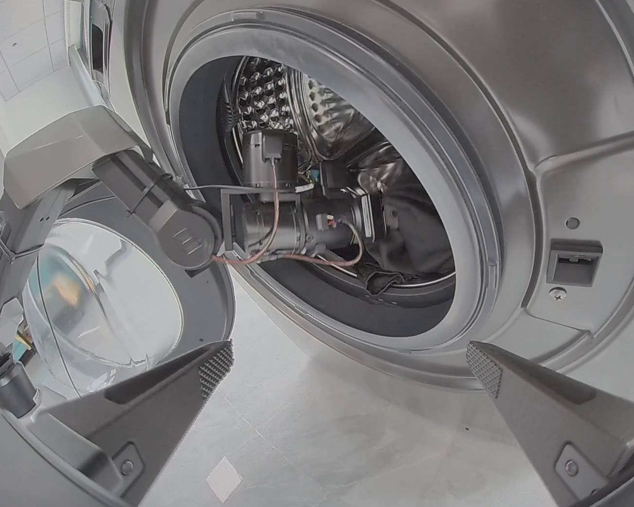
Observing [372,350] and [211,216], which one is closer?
[211,216]

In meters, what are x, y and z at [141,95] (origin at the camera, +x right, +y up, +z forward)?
(-0.194, 0.161, 0.210)

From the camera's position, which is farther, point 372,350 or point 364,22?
point 372,350

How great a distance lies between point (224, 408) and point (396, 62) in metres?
0.80

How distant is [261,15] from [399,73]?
0.07 metres

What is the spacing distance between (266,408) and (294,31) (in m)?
0.68

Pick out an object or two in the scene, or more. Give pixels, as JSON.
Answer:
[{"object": "door latch", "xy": [575, 264]}, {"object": "open door", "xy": [99, 310]}]

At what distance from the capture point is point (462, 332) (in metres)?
0.15

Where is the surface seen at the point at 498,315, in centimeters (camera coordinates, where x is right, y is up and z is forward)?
(10.8, -4.1, 13.0)

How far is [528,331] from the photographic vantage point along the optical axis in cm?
12.3

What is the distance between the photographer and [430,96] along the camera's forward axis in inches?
2.75

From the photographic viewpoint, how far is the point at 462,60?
56 mm

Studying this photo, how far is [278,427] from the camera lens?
51.7 cm

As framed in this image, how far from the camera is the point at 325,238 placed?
0.811 ft

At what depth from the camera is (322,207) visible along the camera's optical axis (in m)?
0.24

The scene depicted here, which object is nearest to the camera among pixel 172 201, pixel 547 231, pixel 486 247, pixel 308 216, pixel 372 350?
pixel 547 231

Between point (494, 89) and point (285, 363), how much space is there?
69.3 centimetres

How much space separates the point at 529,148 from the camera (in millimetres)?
62
